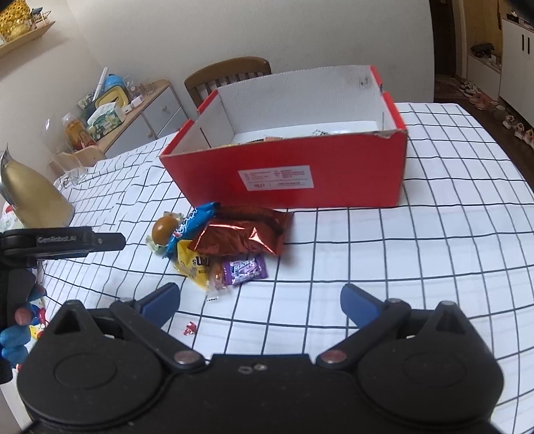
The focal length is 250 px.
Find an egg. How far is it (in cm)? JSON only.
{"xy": [166, 225], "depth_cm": 32.3}
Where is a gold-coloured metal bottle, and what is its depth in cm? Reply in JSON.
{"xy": [49, 207], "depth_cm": 44.8}
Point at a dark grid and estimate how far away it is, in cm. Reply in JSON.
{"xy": [457, 238], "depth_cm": 21.3}
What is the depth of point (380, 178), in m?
0.234
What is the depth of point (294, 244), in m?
0.276
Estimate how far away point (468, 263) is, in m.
0.192
